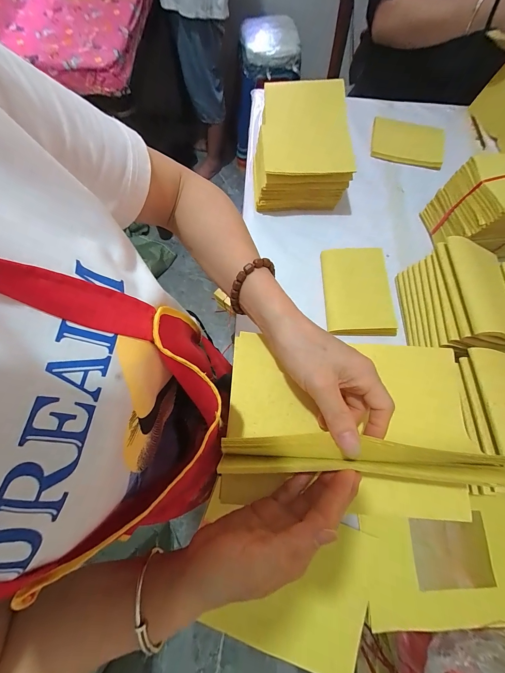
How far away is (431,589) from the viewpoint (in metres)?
0.355

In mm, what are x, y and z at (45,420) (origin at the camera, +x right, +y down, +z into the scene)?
(-109, 44, 143)

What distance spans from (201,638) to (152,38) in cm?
255.5

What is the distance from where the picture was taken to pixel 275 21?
1.356m

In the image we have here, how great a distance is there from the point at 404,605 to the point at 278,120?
811 millimetres

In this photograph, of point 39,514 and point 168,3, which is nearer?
point 39,514

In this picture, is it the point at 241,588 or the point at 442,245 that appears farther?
the point at 442,245

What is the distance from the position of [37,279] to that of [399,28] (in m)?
1.011

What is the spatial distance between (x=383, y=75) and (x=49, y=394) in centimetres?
114.3

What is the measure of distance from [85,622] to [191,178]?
1.251ft

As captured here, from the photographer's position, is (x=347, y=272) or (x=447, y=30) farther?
(x=447, y=30)

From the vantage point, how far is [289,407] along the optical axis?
0.893 feet

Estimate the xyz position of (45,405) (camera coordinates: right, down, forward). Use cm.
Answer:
(-10.9, 3.6, 14.3)

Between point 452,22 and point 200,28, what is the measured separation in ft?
3.172

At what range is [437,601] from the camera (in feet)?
1.144

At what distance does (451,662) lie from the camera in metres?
0.396

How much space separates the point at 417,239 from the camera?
1.889 feet

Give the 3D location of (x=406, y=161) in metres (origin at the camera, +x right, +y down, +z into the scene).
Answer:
(0.351, -0.399, 0.620)

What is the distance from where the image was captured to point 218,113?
1.452 m

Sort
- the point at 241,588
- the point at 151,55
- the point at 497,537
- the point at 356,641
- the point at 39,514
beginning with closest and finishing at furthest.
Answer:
1. the point at 39,514
2. the point at 241,588
3. the point at 356,641
4. the point at 497,537
5. the point at 151,55

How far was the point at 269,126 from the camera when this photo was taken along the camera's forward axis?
0.543 meters

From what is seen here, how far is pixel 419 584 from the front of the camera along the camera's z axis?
1.175 ft

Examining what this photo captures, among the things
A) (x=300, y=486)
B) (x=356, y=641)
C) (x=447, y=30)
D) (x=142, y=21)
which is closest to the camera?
(x=300, y=486)
